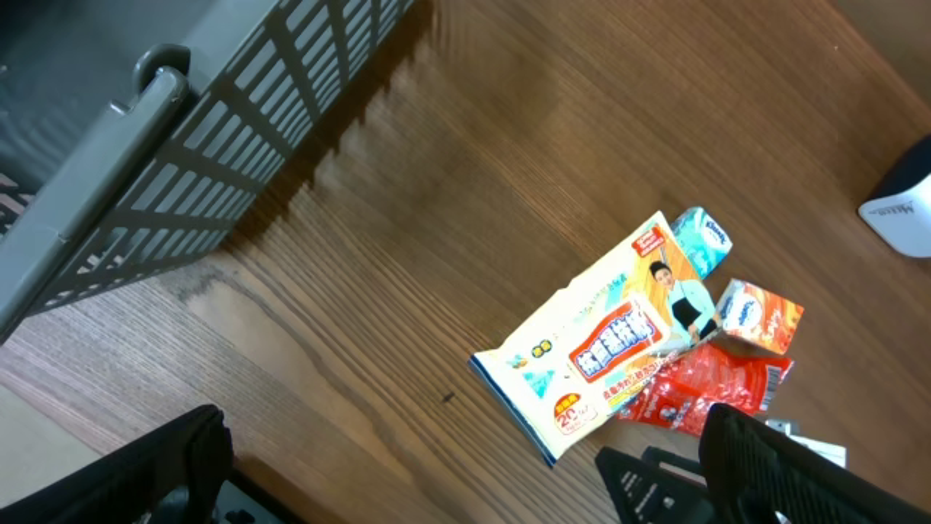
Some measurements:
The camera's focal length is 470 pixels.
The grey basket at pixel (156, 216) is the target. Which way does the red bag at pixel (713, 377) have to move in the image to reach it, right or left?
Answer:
Left
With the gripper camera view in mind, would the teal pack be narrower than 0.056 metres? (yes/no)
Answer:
Yes
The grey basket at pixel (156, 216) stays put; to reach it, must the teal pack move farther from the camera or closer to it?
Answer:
Closer
